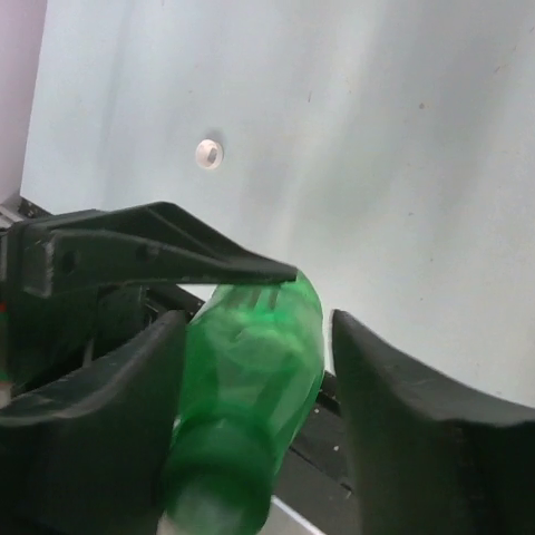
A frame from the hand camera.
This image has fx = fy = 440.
Input: After turning the picture upside down, would the green bottle located at (254, 339) end up nearer the top edge than the green cap located at (217, 474)?
Output: no
Input: If you crop this photo from the top edge downward, is the green bottle located at (254, 339) the last of the two to be cut away, compared with the green cap located at (217, 474)?
Output: no
